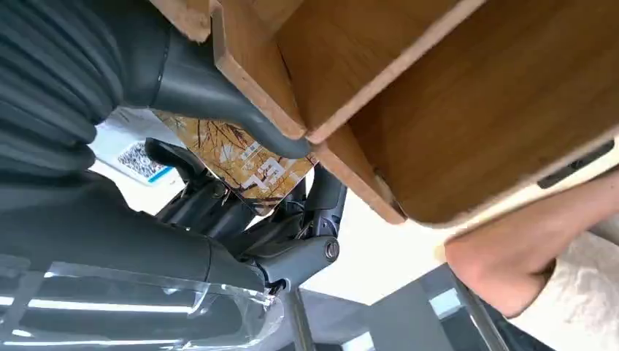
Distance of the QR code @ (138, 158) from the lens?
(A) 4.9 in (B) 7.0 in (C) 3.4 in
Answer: (B) 7.0 in
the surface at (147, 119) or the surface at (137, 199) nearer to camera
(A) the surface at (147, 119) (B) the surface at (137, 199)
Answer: (A) the surface at (147, 119)
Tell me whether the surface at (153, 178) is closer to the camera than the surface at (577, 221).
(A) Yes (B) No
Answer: (A) Yes
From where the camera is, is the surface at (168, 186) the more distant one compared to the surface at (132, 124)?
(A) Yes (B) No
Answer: (A) Yes
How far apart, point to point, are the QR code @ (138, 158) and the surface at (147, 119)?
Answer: 1.2 in
